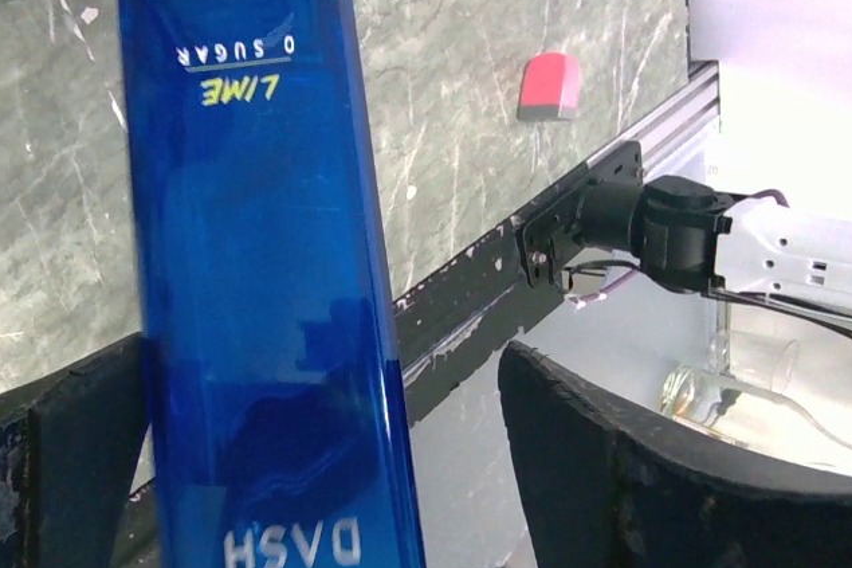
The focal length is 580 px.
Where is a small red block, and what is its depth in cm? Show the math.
Position in the image: (552, 86)
Endpoints: (548, 51), (548, 120)
Apparent size = 120 - 51 = 69 px
True size ≈ 5.5 cm
Distance from the camera = focal length × true size / apparent size = 580 × 5.5 / 69 = 46.2 cm
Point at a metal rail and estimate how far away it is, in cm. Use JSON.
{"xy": [476, 288], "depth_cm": 50.8}
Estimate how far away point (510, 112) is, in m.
0.488
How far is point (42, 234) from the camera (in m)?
0.298
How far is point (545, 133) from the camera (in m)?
0.521
